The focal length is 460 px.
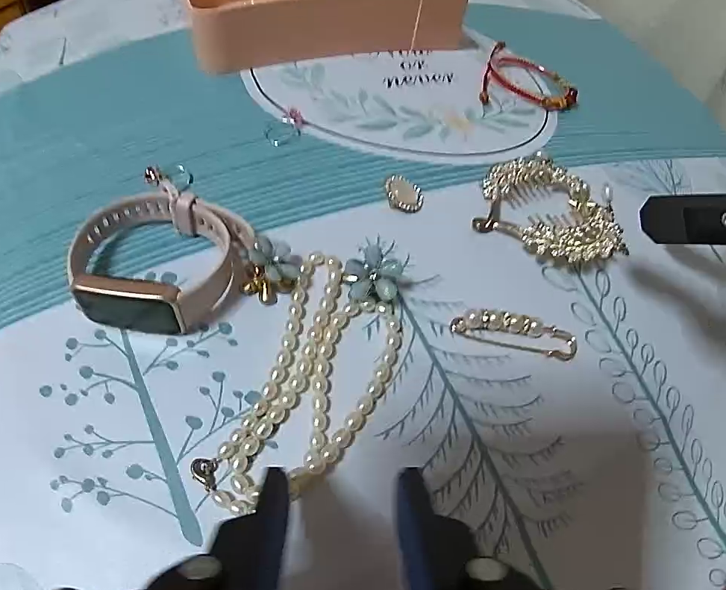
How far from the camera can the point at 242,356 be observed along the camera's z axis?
6.18 inches

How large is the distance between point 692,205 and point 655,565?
13.7 centimetres

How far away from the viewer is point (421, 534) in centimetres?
8.4

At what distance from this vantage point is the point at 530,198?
219 millimetres

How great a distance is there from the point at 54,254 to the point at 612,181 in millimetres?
298

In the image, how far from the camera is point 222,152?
213 mm

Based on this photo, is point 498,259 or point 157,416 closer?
point 157,416

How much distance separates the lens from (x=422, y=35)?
0.923 feet

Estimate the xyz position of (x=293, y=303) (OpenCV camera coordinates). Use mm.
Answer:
(-26, 3, 168)

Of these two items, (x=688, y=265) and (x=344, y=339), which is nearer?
(x=344, y=339)

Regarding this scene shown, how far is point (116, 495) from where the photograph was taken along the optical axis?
125mm

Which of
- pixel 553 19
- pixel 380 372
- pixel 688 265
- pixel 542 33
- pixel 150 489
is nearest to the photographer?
pixel 150 489

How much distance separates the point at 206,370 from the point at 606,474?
15.5 centimetres

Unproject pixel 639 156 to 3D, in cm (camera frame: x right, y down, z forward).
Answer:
(19.0, -10.3, 26.6)

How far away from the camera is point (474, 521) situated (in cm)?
13.5

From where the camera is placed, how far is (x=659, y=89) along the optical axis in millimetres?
347

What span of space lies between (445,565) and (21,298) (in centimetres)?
19.2

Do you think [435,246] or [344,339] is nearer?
[344,339]

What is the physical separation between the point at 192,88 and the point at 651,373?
0.938 feet

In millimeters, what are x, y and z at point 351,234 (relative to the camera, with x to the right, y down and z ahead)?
(-5, -25, 191)

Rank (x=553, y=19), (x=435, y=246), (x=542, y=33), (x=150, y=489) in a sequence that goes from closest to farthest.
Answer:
(x=150, y=489) < (x=435, y=246) < (x=542, y=33) < (x=553, y=19)

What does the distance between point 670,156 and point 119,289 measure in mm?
357

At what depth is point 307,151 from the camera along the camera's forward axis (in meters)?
0.22
